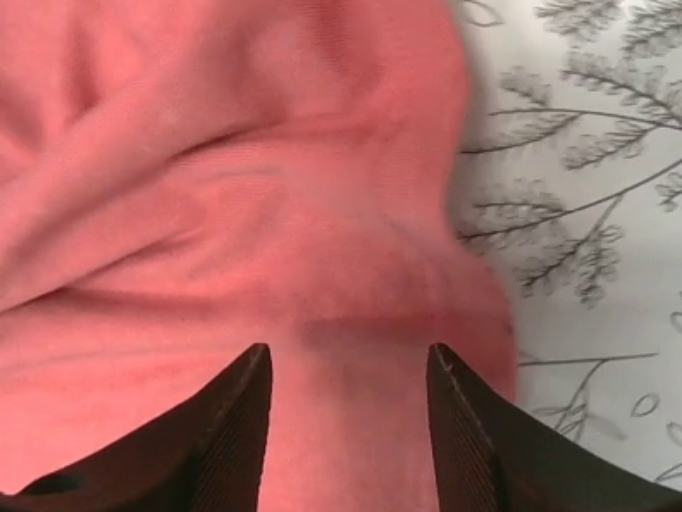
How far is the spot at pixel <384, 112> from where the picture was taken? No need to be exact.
0.15 metres

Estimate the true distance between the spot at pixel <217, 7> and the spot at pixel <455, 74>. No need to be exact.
0.05 metres

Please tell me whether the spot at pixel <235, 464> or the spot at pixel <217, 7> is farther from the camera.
the spot at pixel <217, 7>

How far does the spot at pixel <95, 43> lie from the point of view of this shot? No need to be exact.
0.18 metres

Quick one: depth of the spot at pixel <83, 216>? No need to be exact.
0.18 metres

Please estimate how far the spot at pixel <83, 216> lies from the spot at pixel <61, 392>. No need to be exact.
0.07 metres

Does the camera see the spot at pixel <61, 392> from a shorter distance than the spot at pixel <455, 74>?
no

